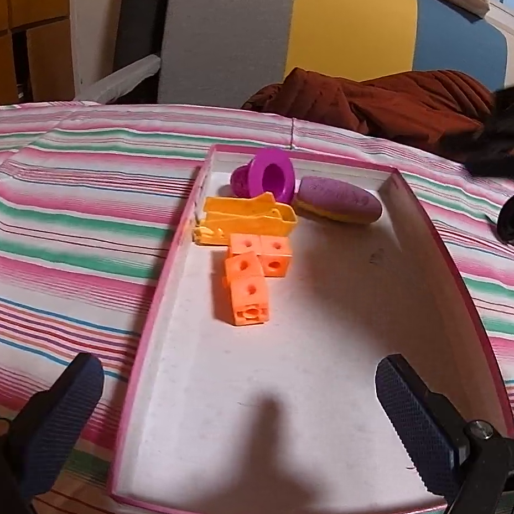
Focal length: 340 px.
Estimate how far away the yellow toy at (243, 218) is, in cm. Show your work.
True size ≈ 7.4 cm
Edge pixels: (197, 222), (296, 215)
Size in the image = √((296 - 197)² + (222 - 215)²) = 99 px
Distance from the camera = focal length × true size / size in the image = 340 × 7.4 / 99 = 25.4 cm
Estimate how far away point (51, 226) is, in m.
0.262
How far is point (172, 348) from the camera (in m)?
0.182
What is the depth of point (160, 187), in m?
0.312
